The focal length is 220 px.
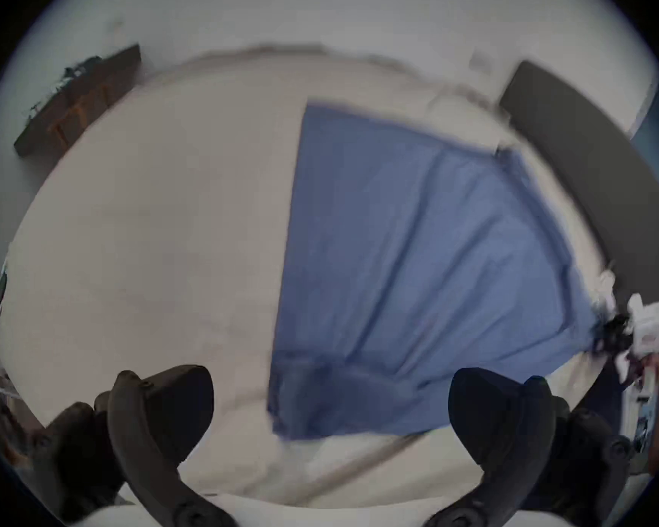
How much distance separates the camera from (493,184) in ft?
1.119

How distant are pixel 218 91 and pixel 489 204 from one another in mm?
668

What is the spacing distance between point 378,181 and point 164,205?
0.277 metres

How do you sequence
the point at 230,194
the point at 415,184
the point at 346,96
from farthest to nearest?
1. the point at 346,96
2. the point at 415,184
3. the point at 230,194

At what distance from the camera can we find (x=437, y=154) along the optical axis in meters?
0.347

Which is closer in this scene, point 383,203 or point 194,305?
point 194,305

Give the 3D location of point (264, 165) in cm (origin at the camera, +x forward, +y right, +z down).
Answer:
(25.5, -8.6, -12.8)

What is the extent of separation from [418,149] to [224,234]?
352 millimetres

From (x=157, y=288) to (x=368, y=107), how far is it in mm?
514

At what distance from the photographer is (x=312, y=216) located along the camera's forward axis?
22.6 cm

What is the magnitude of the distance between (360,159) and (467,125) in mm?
552

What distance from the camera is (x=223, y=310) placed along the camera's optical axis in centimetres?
16.8

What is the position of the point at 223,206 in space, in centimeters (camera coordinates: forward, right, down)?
(21.6, -11.7, -6.3)

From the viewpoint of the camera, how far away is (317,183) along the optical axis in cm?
25.0

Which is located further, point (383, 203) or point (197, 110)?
point (197, 110)

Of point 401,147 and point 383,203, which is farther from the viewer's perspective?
point 401,147

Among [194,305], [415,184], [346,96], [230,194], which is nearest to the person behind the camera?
[194,305]

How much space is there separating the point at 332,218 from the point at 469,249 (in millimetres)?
188

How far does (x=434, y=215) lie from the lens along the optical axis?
0.861ft

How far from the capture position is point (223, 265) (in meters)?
0.185

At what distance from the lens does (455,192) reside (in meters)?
0.296

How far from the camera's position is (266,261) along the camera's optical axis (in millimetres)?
194

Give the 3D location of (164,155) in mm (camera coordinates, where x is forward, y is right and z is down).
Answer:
(251, -263, -173)
